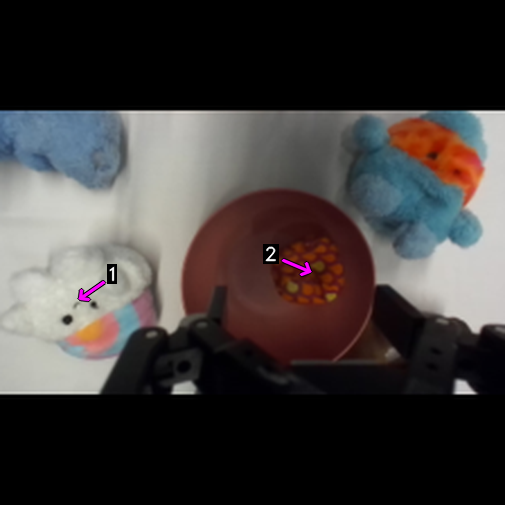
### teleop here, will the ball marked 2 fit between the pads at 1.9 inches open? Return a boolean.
false

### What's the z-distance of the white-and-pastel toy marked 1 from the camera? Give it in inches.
approx. 9.8 inches

